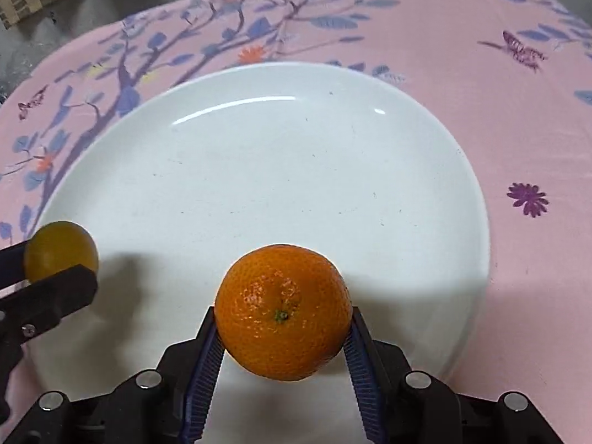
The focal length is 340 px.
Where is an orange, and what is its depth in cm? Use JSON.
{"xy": [284, 311], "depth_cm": 9.6}
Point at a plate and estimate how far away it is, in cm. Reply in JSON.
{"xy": [324, 159], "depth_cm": 19.9}
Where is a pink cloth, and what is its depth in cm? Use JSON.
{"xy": [569, 308], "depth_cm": 12.1}
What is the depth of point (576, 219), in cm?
14.2
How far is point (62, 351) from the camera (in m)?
0.144
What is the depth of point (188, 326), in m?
0.158
